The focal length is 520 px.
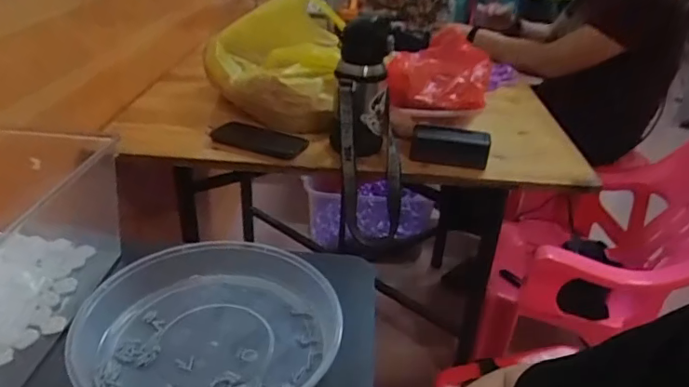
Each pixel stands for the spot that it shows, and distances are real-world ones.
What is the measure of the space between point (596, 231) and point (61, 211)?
1982 millimetres

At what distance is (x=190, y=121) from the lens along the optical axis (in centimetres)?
111.8

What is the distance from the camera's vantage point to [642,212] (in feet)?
5.042

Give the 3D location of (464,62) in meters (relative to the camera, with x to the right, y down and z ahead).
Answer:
(0.242, -0.264, 1.051)

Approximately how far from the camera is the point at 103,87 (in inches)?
42.38

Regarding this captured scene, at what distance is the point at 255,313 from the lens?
53.6cm

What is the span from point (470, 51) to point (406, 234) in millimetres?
1093

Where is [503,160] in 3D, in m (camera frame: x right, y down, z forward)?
(0.285, -0.059, 0.935)

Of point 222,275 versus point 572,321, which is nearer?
point 222,275

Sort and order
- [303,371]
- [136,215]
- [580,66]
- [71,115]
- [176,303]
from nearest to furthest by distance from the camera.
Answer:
1. [303,371]
2. [176,303]
3. [71,115]
4. [136,215]
5. [580,66]

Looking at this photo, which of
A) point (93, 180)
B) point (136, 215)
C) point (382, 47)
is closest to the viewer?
point (93, 180)

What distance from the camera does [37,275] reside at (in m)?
0.559

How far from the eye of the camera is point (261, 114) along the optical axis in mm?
988

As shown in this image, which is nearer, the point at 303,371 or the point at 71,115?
the point at 303,371

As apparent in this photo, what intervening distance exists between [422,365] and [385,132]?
2.905ft

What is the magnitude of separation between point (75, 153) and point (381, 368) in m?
1.079

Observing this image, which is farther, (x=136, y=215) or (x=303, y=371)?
(x=136, y=215)

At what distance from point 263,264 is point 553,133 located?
2.441 feet

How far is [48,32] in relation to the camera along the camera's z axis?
88.4 cm

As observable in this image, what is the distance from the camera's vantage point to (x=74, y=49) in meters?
0.957

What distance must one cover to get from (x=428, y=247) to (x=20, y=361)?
1.630m

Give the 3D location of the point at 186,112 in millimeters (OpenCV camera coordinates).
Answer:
(-336, -173, 1107)

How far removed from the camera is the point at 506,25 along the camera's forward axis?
1.699 metres
